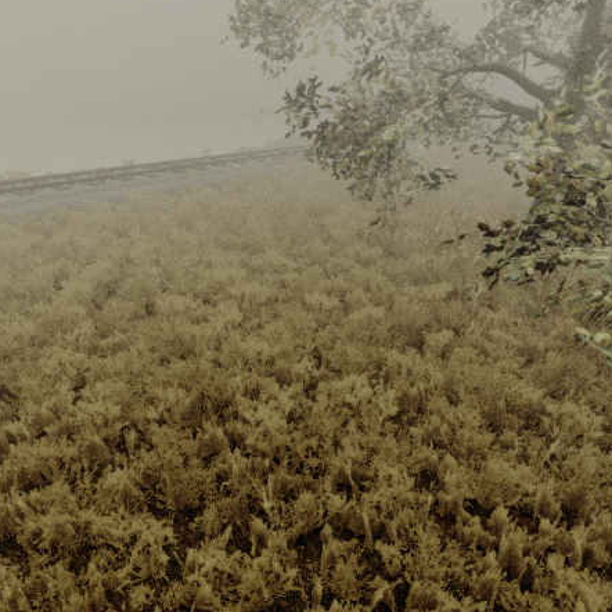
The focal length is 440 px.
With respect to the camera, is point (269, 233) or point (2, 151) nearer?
point (269, 233)

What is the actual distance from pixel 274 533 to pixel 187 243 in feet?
28.2

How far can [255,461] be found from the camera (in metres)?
4.63

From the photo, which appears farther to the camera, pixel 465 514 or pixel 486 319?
pixel 486 319

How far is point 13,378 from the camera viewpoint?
5.69 m

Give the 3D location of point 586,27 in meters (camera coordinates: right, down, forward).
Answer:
(5.72, -5.68, 9.44)

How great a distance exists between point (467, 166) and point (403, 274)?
1459 cm

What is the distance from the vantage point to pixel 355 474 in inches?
181

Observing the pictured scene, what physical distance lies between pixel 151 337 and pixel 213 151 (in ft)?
98.7

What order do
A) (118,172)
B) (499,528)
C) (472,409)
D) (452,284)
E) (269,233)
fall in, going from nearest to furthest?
(499,528)
(472,409)
(452,284)
(269,233)
(118,172)

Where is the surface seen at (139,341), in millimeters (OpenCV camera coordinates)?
(-2524, 542, 6615)

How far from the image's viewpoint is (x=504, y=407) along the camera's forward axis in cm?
543

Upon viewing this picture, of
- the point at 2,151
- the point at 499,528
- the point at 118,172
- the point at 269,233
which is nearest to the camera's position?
the point at 499,528

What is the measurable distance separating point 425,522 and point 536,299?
5.66 m

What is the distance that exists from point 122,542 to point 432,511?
299cm

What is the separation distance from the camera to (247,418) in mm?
4983

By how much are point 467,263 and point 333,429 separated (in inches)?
219

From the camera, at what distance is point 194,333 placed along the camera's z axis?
6647mm

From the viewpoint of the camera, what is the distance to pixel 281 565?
11.7 ft

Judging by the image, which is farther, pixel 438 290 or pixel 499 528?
pixel 438 290

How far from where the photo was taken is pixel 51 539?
143 inches

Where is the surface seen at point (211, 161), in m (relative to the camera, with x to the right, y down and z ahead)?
(-4.35, -6.56, 20.40)

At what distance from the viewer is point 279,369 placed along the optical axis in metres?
6.39
